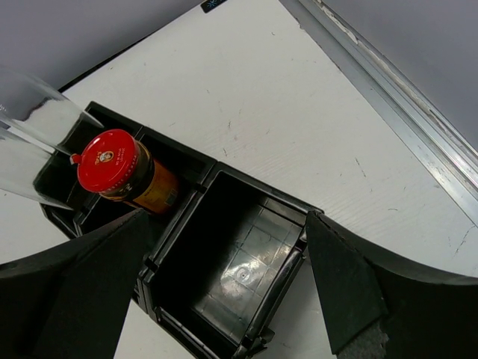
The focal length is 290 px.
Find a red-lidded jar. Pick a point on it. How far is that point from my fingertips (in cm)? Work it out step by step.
Where the fingertips would meet: pixel (226, 216), depth: about 14.9 cm
Red-lidded jar: pixel (118, 170), depth: about 26.4 cm
Ahead = object depth - fingertip depth = 26.4 - 14.9 = 11.5 cm
Right of the fingertips: about -10.3 cm
Down from the fingertips: about -2.9 cm
Distance = sqrt(ahead^2 + right^2 + down^2) = sqrt(11.5^2 + (-10.3)^2 + (-2.9)^2) = 15.7 cm
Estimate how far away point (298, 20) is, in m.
0.452
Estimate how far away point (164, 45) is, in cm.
53.6
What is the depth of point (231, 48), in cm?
47.4
